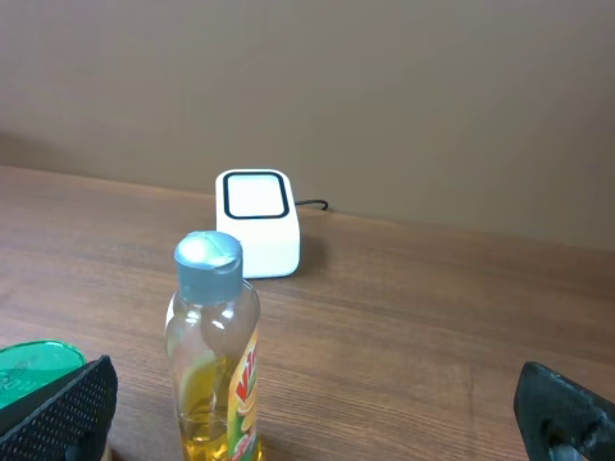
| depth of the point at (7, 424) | 2.6 inches |
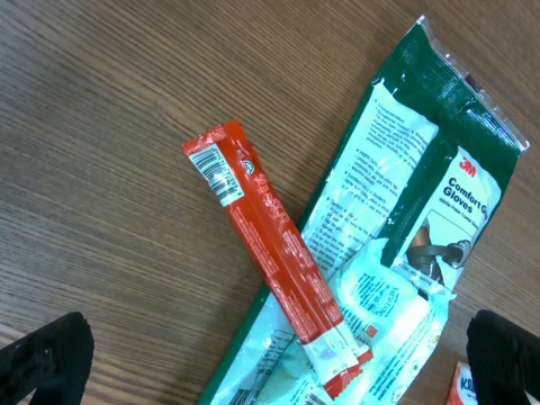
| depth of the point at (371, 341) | 7.9 inches |
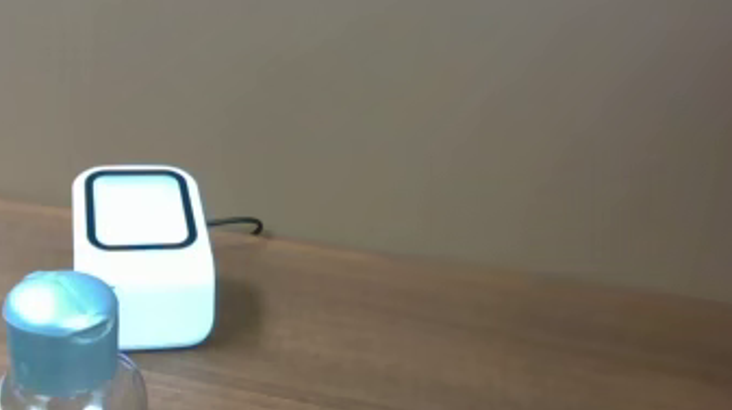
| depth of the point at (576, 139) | 23.7 inches |
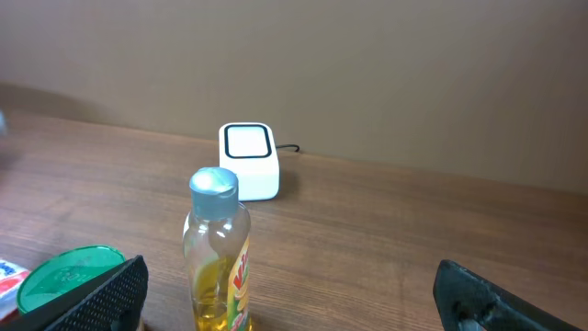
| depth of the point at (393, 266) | 14.1 inches |
